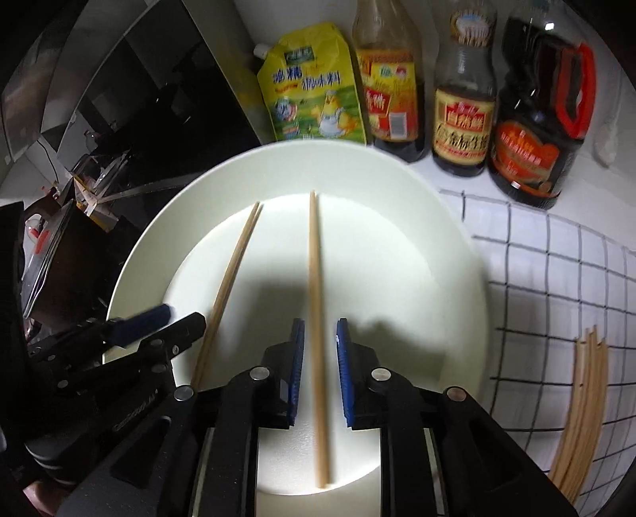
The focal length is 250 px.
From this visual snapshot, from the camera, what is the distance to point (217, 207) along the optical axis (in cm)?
23.0

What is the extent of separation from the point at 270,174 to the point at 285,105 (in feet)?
0.416

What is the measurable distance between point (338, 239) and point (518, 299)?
6.43 inches

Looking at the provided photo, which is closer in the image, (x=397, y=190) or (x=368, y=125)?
(x=397, y=190)

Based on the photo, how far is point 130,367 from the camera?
7.9 cm

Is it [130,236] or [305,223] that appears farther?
[130,236]

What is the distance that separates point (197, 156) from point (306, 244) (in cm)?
28.3

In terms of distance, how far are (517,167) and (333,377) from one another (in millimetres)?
247

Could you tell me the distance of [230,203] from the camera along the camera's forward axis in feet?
0.761

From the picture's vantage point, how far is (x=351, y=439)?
0.126 m

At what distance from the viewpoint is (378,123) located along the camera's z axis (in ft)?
0.703

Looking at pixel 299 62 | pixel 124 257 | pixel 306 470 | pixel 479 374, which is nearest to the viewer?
pixel 479 374

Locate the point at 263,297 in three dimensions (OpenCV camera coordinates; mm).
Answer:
(-44, 20, 189)

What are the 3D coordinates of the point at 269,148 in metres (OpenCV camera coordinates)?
(-0.044, -0.108, 0.193)

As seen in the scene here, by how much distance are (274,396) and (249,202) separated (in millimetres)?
207

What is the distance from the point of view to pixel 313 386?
147mm

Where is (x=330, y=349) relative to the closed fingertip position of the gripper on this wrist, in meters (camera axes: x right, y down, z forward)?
(0.006, 0.015, 0.028)

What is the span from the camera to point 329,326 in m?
0.165

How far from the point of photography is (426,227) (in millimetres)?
146

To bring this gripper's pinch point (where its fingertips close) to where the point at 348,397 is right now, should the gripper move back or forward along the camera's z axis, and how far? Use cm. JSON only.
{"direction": "back", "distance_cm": 5.5}

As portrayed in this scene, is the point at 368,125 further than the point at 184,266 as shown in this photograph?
Yes

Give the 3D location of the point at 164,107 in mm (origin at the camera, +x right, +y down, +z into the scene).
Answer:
(-449, -474, 479)

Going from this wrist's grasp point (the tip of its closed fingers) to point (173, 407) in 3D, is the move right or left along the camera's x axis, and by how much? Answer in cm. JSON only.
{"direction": "left", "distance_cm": 4.6}

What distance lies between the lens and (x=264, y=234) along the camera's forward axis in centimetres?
21.8

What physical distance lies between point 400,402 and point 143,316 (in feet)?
0.559

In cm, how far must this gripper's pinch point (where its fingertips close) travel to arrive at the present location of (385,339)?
4.8

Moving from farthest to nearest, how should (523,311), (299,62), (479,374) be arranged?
(299,62) → (523,311) → (479,374)
